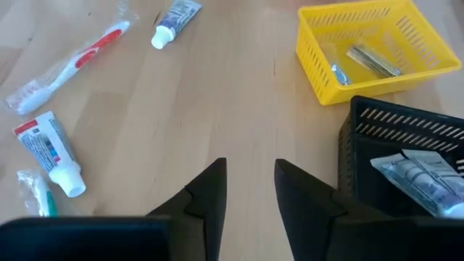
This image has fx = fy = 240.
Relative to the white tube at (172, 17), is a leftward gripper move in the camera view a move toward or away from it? toward
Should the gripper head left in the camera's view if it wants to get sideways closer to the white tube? yes
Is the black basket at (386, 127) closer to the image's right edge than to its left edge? yes
